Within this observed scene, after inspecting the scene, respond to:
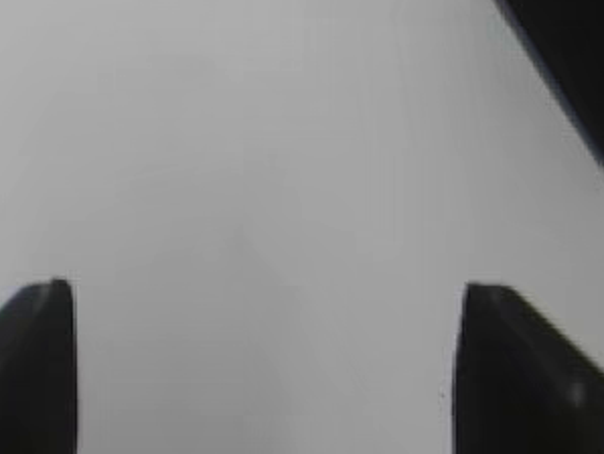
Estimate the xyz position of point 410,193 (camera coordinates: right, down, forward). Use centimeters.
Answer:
(3.6, -1.1, 33.8)

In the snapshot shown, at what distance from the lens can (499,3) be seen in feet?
1.241

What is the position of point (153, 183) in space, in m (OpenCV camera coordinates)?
(-0.051, -0.015, 0.339)

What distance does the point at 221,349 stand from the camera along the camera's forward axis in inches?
12.23

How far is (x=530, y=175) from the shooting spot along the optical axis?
0.342 metres

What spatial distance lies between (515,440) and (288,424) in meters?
0.205

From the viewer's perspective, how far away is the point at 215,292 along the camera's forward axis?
1.048ft

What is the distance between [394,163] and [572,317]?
75 mm

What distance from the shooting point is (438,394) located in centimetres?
30.5

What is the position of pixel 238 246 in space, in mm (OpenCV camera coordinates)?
(-21, 6, 327)

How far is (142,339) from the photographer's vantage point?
31.2cm

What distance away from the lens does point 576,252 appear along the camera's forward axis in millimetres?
328

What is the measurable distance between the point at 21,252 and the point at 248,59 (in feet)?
0.354

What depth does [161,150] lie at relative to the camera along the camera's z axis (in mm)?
345

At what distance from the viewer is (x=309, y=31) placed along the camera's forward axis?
1.217 ft

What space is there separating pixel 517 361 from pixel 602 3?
24.4 cm

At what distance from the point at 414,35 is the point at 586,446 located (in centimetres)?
30.0

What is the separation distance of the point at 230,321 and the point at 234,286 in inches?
0.46
